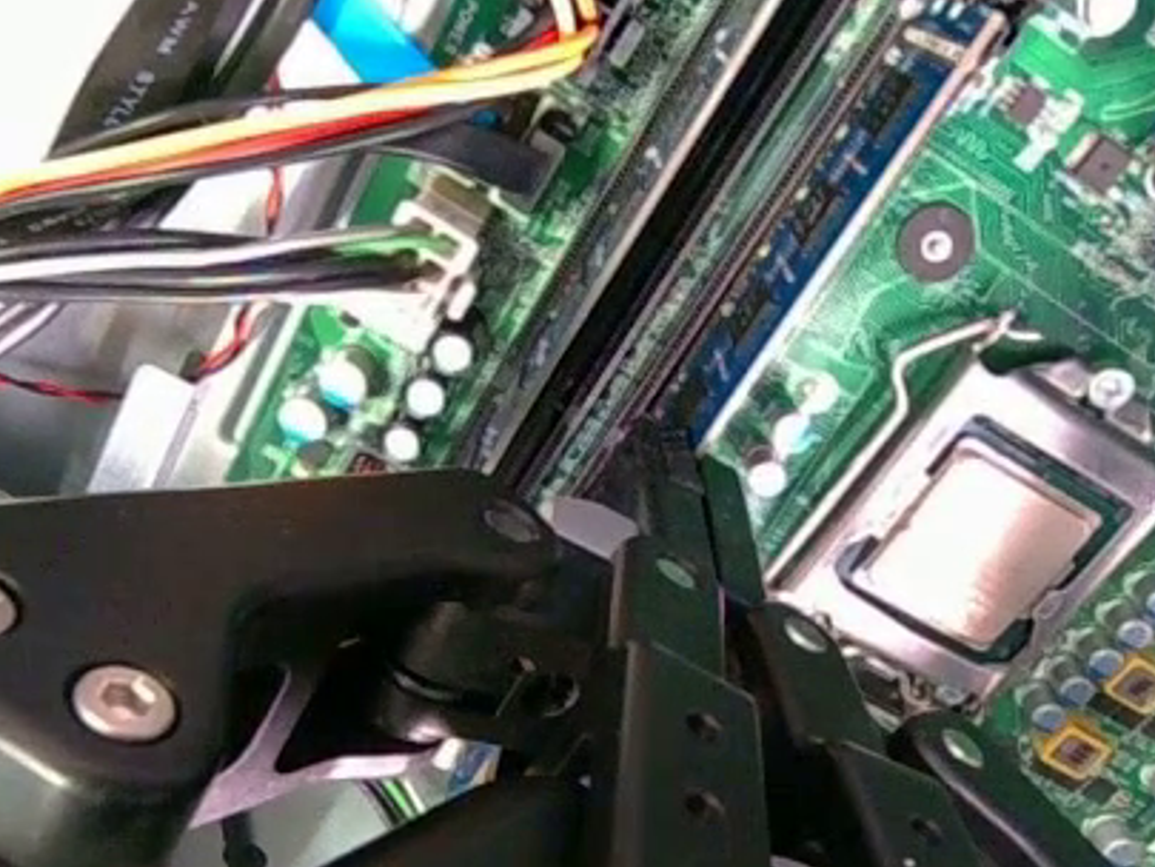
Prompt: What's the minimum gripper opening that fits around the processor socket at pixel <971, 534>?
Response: 5.6 centimetres

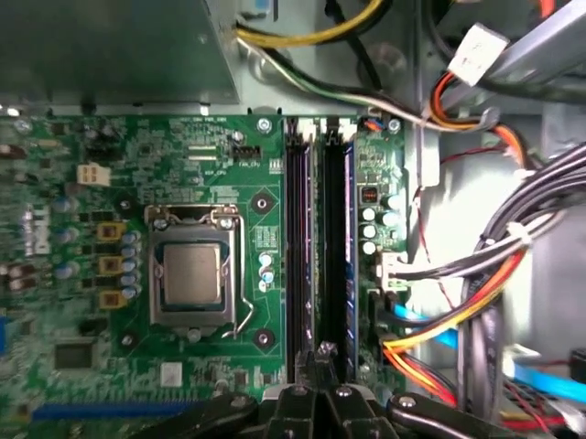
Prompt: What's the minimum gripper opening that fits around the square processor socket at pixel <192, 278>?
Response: 3.1 centimetres

